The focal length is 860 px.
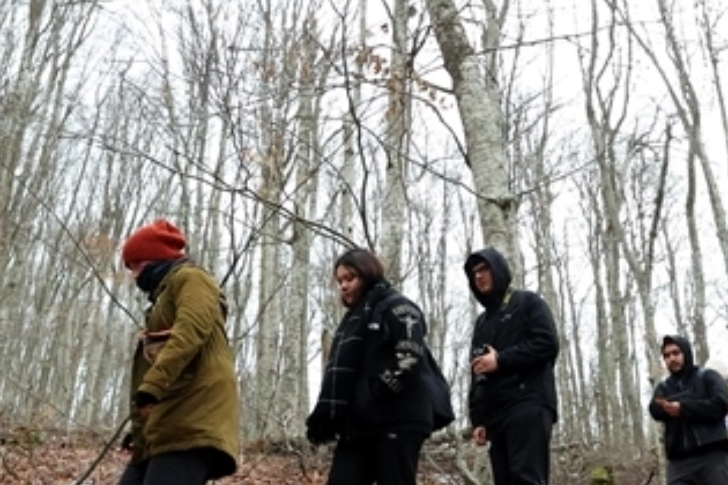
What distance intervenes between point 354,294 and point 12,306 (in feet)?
47.1

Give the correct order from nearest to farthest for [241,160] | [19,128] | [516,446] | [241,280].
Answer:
[516,446] < [241,160] < [19,128] < [241,280]

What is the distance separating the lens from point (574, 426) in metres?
26.1

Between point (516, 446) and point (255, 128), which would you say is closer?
point (516, 446)

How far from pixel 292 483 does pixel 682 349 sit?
4.38 meters

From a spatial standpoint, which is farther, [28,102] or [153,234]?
[28,102]

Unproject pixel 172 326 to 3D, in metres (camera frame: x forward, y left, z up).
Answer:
(3.67, 0.80, -0.35)

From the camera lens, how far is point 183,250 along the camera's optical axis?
4.03 m

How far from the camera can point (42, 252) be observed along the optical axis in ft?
90.4

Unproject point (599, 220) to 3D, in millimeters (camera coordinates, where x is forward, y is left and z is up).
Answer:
(22599, -6253, 609)

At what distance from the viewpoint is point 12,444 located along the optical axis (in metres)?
11.4

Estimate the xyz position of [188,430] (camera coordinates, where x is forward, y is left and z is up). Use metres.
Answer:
(3.58, 0.71, -0.76)

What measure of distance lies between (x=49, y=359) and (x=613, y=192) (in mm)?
14628

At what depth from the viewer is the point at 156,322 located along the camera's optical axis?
3779mm

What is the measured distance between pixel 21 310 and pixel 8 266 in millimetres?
3278

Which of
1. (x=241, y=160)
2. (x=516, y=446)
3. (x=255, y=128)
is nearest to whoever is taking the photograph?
(x=516, y=446)

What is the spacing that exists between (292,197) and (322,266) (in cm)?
1055

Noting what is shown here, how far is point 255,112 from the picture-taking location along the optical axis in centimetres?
1038

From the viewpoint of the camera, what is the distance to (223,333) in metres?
3.73

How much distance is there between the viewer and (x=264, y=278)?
15.9 m

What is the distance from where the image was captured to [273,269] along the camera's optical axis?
16148 mm

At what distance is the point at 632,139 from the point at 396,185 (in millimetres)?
9105

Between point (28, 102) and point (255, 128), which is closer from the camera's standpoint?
point (255, 128)
